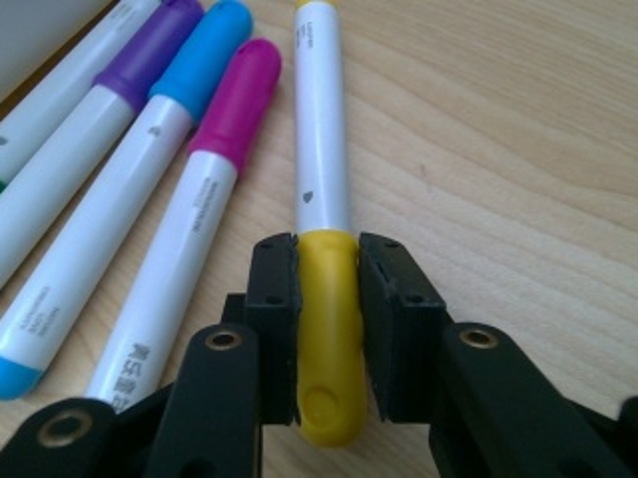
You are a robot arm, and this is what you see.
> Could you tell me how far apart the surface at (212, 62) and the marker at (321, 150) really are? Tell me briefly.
Approximately 54 mm.
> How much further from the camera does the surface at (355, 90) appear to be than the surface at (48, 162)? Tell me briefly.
28 mm more distance.
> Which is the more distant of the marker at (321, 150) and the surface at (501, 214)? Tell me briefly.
The surface at (501, 214) lies farther out.
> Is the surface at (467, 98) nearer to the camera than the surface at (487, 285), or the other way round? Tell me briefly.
It's the surface at (487, 285).
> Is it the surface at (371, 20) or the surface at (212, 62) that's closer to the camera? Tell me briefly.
I'd say the surface at (212, 62).
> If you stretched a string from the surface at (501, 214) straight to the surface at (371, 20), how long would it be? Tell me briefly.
It's about 85 mm.
